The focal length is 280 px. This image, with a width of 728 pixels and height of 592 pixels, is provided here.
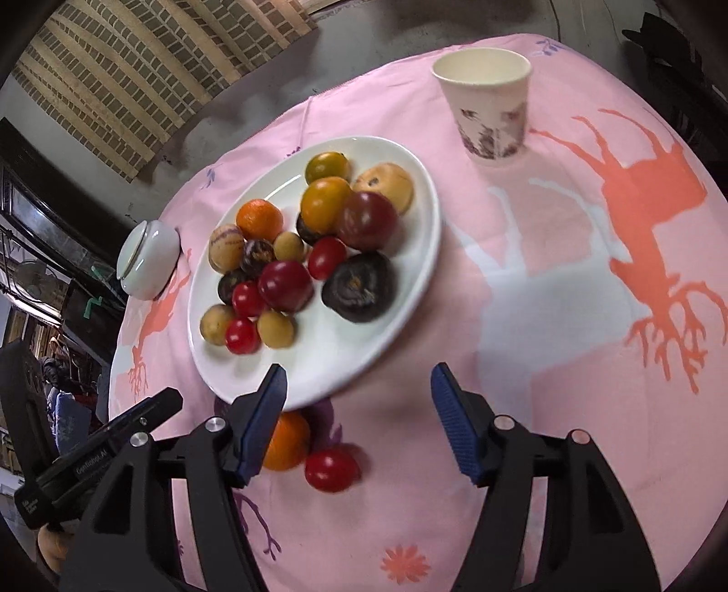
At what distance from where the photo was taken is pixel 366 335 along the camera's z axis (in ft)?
0.586

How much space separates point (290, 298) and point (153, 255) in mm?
311

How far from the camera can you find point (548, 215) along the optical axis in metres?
0.151

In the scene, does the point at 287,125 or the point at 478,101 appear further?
the point at 287,125

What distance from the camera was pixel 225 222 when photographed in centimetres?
28.7

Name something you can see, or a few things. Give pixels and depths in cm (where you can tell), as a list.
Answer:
- tabletop (584, 391): 10.9 cm
- orange (291, 442): 14.9 cm
- white plate (346, 364)
- red tomato (331, 469): 13.9 cm
- paper cup (489, 114): 14.0 cm

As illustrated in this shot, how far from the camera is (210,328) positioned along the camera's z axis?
217 millimetres

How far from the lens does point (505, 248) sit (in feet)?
0.531

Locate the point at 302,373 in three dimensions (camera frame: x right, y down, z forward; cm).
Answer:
(-4.1, 5.3, 19.1)

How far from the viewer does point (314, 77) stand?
2.173ft

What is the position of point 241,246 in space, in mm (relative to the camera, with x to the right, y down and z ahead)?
(-102, -44, 221)

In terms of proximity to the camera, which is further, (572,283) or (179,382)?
(179,382)

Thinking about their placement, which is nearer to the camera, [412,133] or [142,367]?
[412,133]

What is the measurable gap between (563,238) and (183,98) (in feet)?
3.032

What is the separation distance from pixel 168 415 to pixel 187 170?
1.113 meters

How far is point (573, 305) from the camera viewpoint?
0.417ft

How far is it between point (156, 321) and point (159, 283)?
6.0cm

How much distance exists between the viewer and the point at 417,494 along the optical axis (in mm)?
133
